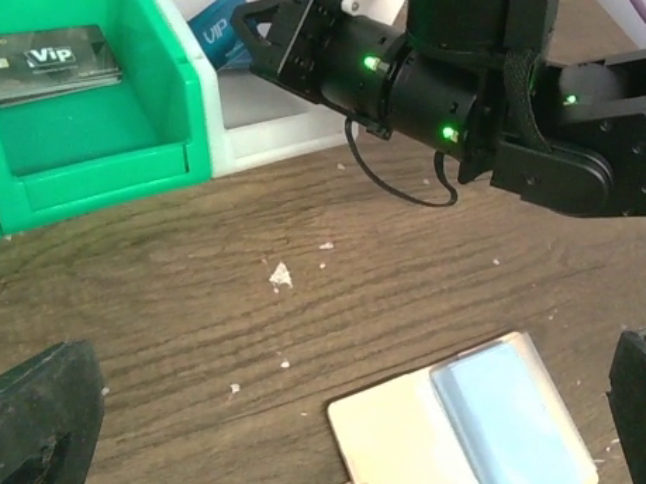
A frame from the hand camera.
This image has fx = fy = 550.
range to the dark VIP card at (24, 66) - 379 mm.
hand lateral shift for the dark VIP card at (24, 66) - Left by 229 mm.
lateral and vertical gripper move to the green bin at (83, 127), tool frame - Left by 186 mm, down by 60 mm.
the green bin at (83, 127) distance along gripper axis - 282 mm.
